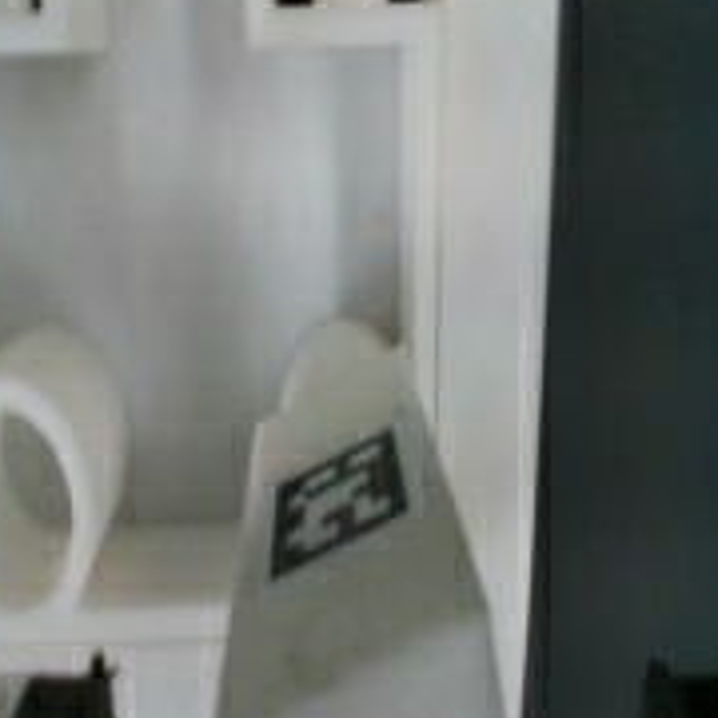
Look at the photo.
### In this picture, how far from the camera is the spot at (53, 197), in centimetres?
14.2 cm.

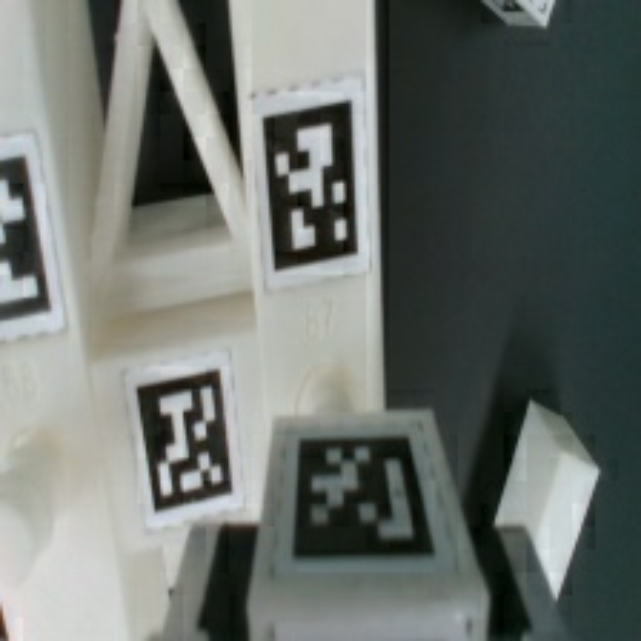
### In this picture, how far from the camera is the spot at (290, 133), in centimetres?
10.3 cm.

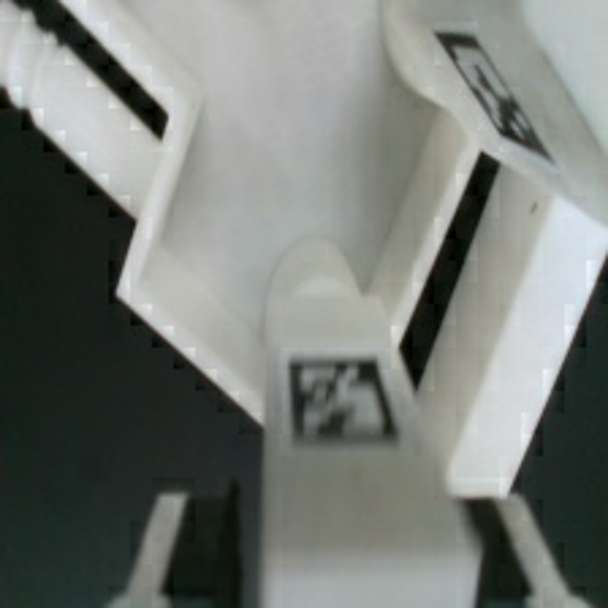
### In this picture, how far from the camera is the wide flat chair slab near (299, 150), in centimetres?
13.6 cm.

